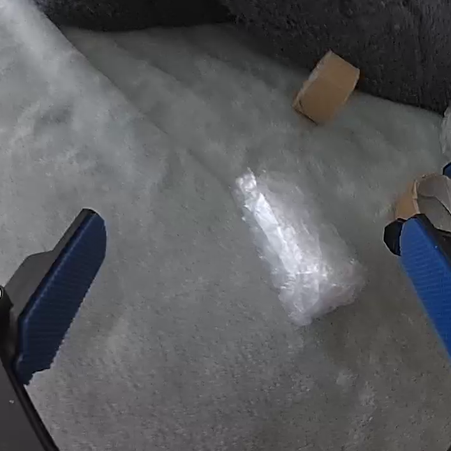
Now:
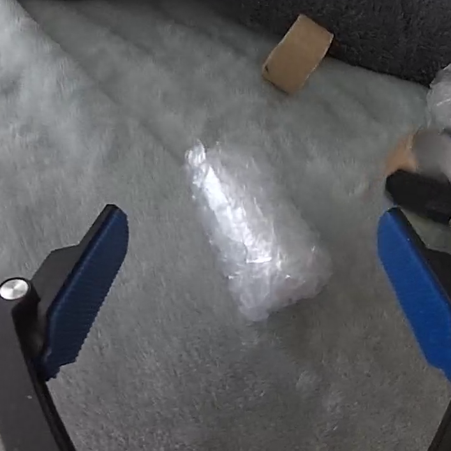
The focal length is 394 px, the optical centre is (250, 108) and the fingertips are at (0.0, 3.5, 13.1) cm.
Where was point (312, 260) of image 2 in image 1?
[352, 271]
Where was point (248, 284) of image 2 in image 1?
[299, 293]
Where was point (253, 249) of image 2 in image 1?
[303, 263]
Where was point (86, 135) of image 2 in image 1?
[141, 163]
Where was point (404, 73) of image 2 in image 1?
[420, 102]
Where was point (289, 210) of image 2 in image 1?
[329, 229]
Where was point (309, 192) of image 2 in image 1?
[341, 213]
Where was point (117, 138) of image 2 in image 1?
[170, 166]
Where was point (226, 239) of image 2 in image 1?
[277, 255]
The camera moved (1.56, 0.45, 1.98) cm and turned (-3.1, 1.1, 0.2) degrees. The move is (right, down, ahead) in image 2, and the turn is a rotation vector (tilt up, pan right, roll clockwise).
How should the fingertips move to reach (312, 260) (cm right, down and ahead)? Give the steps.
Match in image 1: (352, 271)
Lens distortion: too large to triangulate
Depth: about 11.7 cm
Right of the camera: about 1.9 cm
Down from the camera: about 4.8 cm
Offset = (right, down, depth) - fingertips = (1.9, 4.8, 11.7) - (0.0, 3.5, 13.1) = (1.9, 1.3, -1.4) cm
Between the fingers? yes
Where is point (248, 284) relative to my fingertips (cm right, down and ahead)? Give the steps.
Match in image 1: (299, 293)
Lens distortion: too large to triangulate
Depth: about 11.3 cm
Right of the camera: about -0.1 cm
Down from the camera: about 5.5 cm
Offset = (right, down, depth) - fingertips = (-0.1, 5.5, 11.3) - (0.0, 3.5, 13.1) = (-0.1, 2.0, -1.8) cm
Between the fingers? maybe
